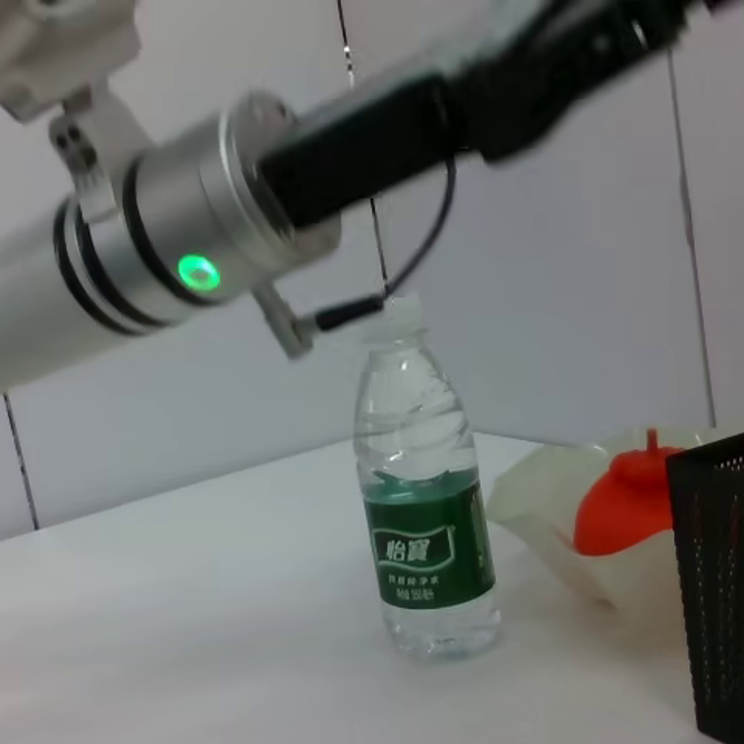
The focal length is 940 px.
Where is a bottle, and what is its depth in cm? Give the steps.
Pixel: (427, 513)
Edge pixels: (394, 337), (451, 656)
Size in pixels = sqrt((451 - 394)^2 + (656 - 337)^2) = 324 px
Physical size ≈ 15.6 cm
Depth = focal length * physical size / size in pixels = 940 * 15.6 / 324 = 45.3 cm
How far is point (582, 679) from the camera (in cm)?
42.0
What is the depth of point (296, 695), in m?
0.453
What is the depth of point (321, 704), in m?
0.440
